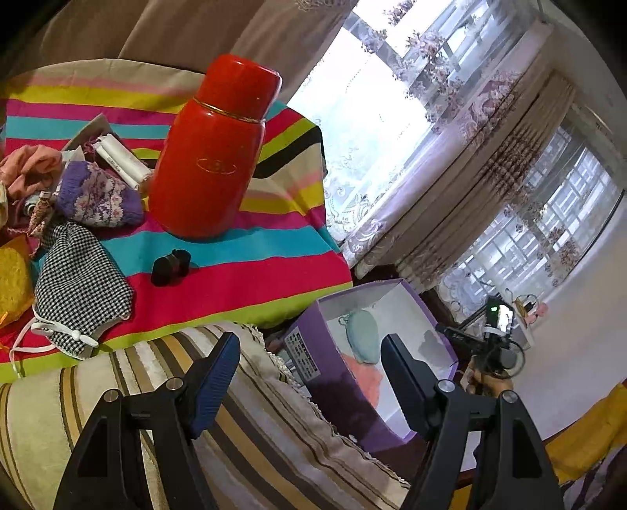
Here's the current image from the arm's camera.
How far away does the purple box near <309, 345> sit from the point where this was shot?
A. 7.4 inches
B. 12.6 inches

B. 12.6 inches

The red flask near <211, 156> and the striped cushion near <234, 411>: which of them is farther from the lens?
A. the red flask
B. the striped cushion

A. the red flask

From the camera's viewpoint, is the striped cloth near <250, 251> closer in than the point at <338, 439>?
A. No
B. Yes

A. No

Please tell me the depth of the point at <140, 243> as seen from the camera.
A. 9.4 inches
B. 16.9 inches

A. 9.4 inches

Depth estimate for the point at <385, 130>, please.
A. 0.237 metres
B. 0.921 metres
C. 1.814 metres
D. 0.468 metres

B. 0.921 metres

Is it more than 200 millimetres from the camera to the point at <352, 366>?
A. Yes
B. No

A. Yes

